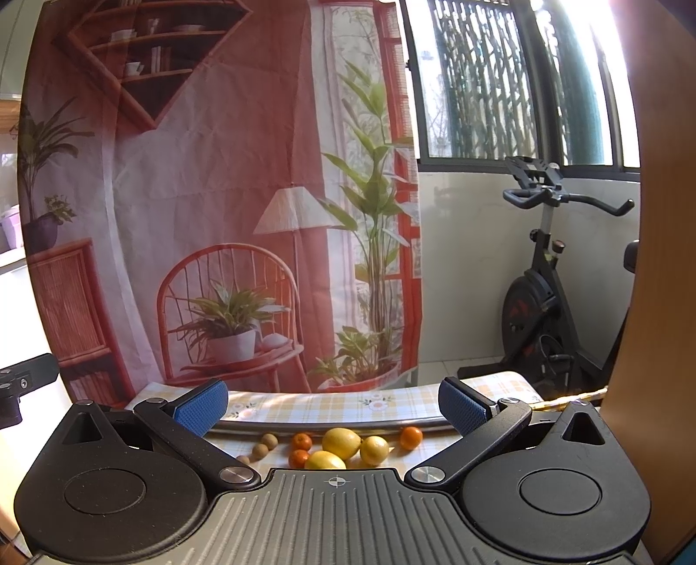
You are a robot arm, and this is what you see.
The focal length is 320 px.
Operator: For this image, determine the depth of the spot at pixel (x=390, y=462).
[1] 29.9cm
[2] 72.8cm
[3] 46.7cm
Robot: [3] 46.7cm
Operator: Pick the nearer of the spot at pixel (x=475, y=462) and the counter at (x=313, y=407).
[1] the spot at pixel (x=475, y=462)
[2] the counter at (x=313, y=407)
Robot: [1] the spot at pixel (x=475, y=462)
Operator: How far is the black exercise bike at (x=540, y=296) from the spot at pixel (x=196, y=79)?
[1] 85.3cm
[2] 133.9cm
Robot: [2] 133.9cm
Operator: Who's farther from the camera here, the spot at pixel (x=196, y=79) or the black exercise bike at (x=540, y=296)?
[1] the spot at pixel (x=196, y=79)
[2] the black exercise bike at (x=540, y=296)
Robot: [2] the black exercise bike at (x=540, y=296)
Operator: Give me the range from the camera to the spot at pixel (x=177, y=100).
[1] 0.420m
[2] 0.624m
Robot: [2] 0.624m
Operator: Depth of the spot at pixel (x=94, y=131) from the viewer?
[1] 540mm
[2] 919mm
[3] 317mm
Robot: [1] 540mm
